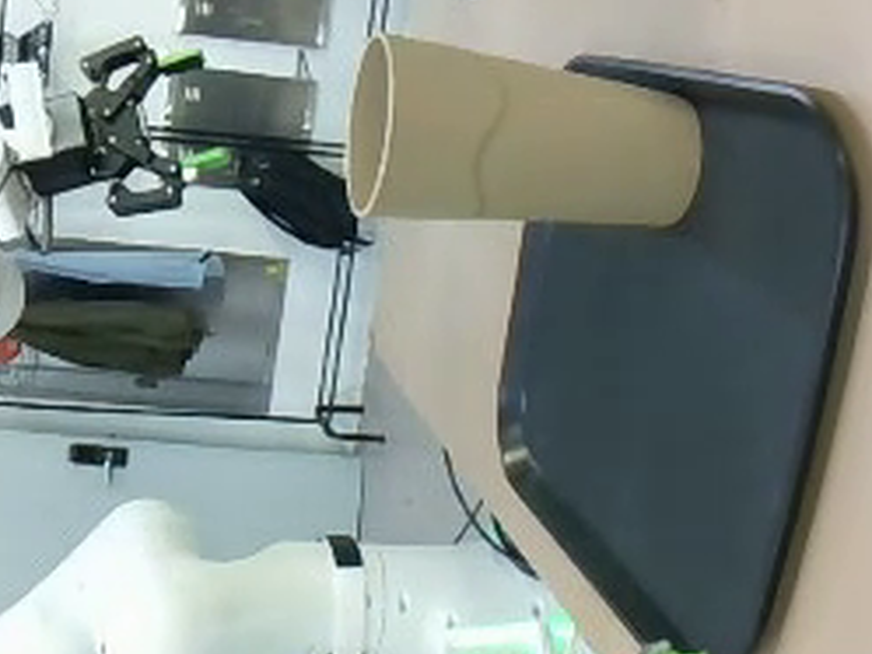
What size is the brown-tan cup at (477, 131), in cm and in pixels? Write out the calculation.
Actual span ≈ 16.8 cm
Edges: (353, 124), (699, 146)
Apparent span = sqrt((699 - 353)^2 + (146 - 124)^2) = 347 px
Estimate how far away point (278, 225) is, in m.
4.327
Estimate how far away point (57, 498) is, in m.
4.468
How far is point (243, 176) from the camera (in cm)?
428.7
